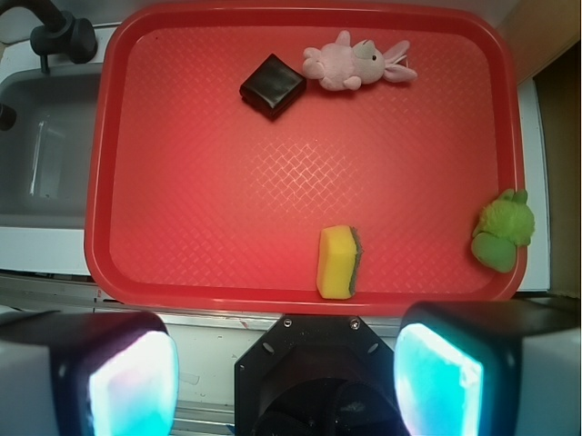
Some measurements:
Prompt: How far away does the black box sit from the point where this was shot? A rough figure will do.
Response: 30 centimeters

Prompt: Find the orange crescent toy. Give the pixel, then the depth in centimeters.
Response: not found

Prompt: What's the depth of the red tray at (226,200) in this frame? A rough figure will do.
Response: 31 centimeters

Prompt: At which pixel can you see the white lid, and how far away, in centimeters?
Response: no white lid in this image

